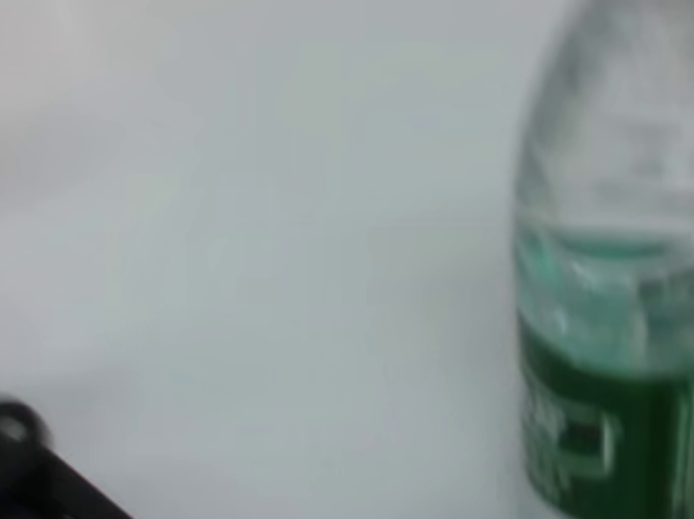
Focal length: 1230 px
camera range to the point at (353,141) (meters) = 0.492
distance camera to the point at (45,21) (meters) = 0.599
depth of the point at (135,383) (meters) = 0.397
estimated depth of the point at (208,481) (meters) = 0.361
the point at (167,19) range from camera (meters) = 0.589
the point at (135,383)–the point at (595,412) distance (meters) = 0.177
the point at (550,131) to the point at (45,21) straight line (meters) = 0.408
sensor-to-point at (595,412) distance (meters) = 0.269
